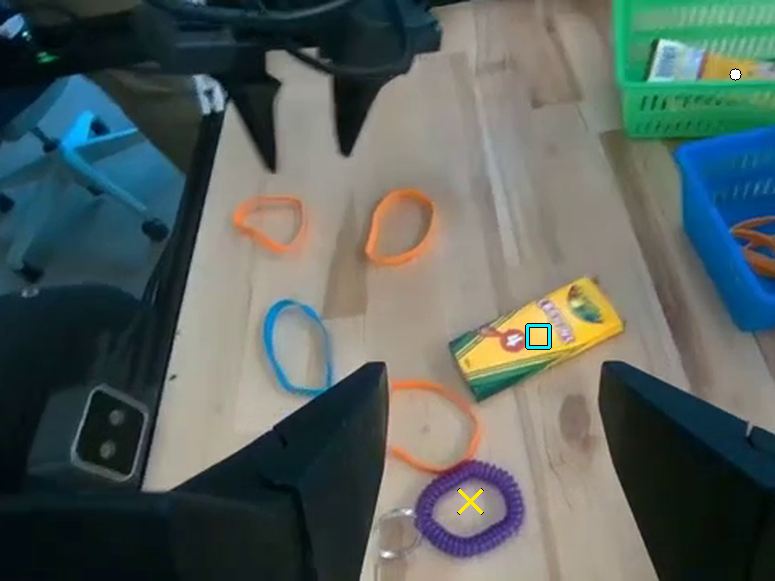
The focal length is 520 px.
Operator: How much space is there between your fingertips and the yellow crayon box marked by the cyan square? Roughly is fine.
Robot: I estimate 198 millimeters.
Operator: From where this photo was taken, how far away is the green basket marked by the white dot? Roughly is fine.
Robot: 370 millimeters, roughly.
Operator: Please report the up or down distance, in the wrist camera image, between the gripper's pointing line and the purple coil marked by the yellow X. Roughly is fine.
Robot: You need 142 millimeters down.
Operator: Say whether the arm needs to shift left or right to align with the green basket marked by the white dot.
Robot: Right, as far as I can tell.
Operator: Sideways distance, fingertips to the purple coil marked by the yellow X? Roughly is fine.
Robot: From here, 2 millimeters left.
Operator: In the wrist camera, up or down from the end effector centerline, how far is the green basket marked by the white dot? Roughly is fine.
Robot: About 69 millimeters up.
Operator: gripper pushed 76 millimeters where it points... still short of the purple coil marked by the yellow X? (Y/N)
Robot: Y
